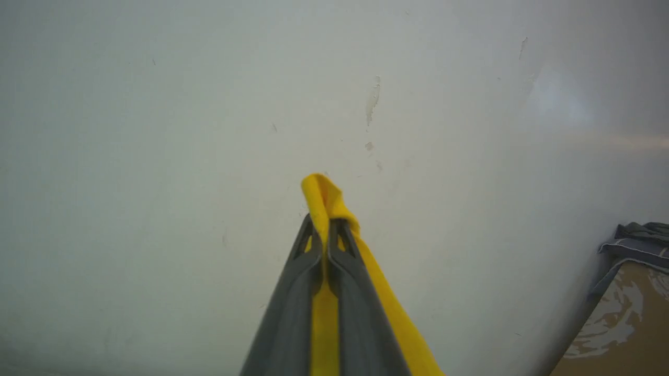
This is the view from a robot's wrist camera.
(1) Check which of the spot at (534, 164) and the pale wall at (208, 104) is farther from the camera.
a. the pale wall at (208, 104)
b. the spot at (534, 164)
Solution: b. the spot at (534, 164)
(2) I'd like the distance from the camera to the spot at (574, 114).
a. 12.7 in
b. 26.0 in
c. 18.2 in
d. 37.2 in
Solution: b. 26.0 in
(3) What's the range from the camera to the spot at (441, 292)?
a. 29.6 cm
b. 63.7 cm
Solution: b. 63.7 cm
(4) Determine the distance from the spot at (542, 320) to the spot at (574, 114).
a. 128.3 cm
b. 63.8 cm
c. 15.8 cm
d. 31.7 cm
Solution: b. 63.8 cm
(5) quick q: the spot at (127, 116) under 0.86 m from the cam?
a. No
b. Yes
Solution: b. Yes
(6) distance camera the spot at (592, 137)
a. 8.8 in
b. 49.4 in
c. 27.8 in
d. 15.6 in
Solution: c. 27.8 in
